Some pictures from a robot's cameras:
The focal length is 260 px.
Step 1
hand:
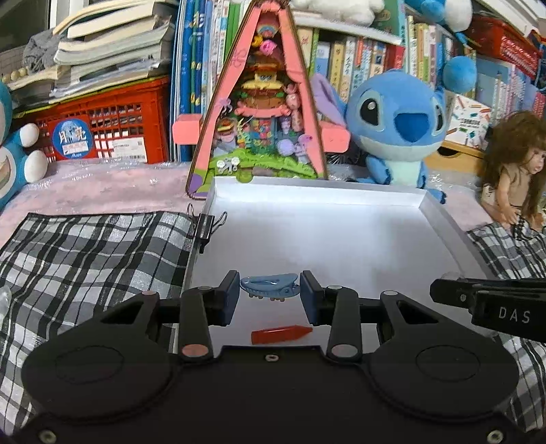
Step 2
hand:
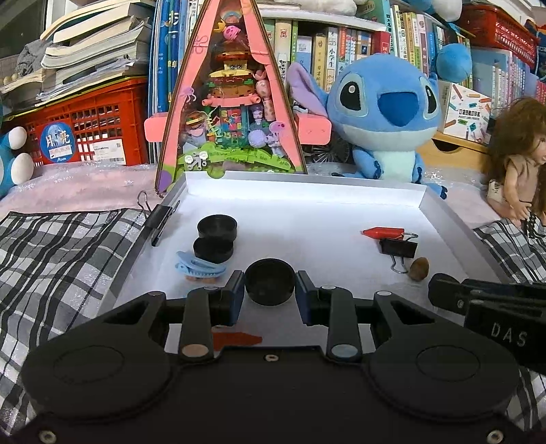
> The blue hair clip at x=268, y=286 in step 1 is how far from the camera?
About 15.2 centimetres.
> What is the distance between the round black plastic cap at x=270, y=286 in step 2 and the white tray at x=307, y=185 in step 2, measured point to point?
I'd say 14.0 centimetres.
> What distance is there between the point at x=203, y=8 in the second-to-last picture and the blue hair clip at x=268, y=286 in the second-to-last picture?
Best guess: 34.7 centimetres.
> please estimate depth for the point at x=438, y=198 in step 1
It's about 31.1 centimetres away.
